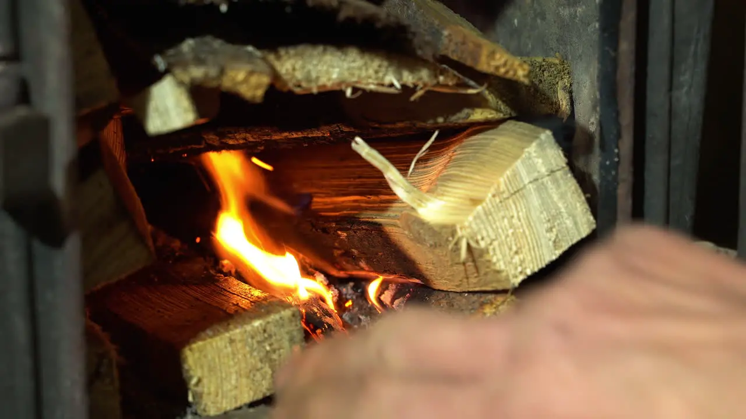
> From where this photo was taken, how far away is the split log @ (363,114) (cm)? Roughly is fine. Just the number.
46
